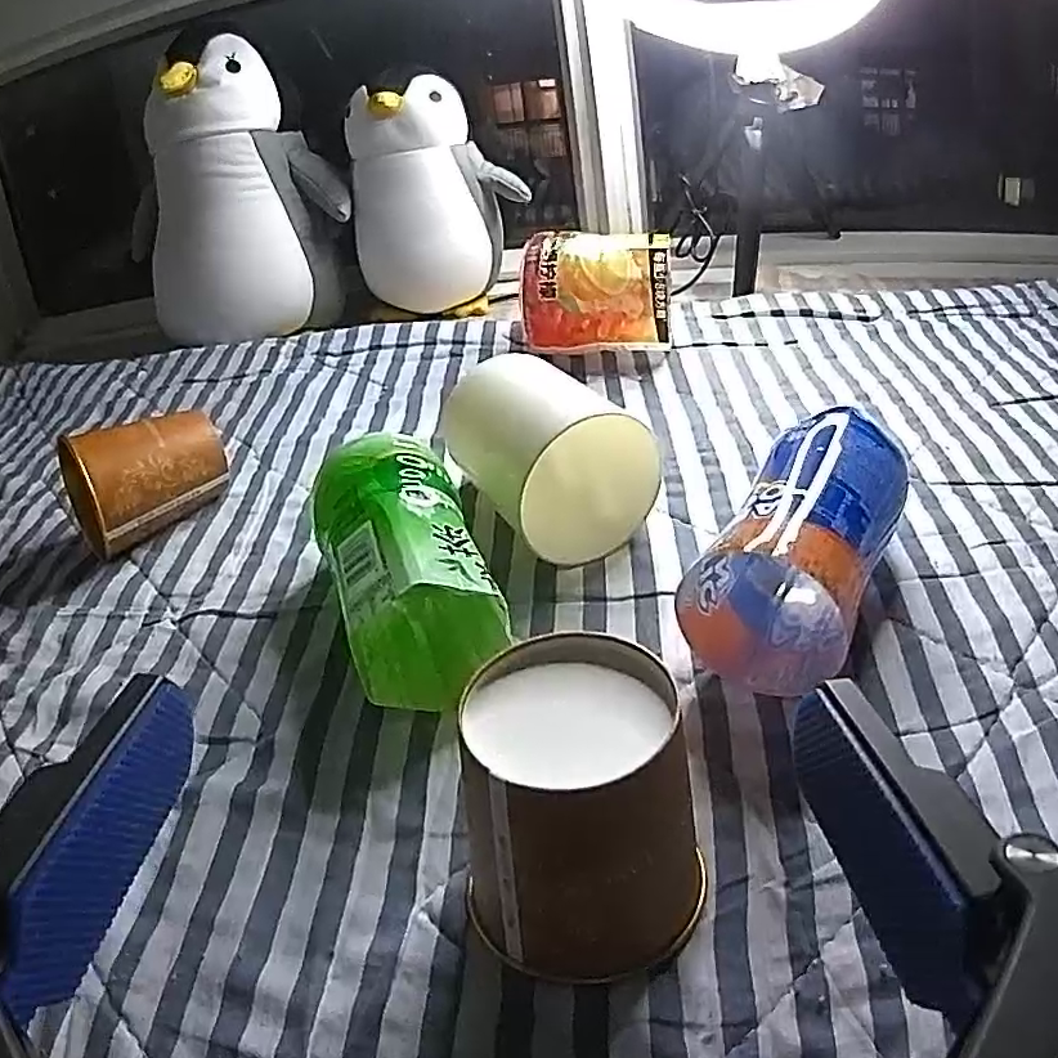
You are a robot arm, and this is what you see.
The move from the brown paper cup at (x=588, y=886) to the green bottle at (x=424, y=613) in camera left/right, up/down and forward/back is 0.047 meters to the left, 0.052 meters up and 0.100 meters forward.
In the image, the orange snack bag at (x=588, y=287) is, relative to the green bottle, on the right.
Vertical direction in the photo, the orange snack bag at (x=588, y=287) to the green bottle: down.
the green bottle is the destination; in depth from the camera, the orange snack bag at (x=588, y=287) goes closer
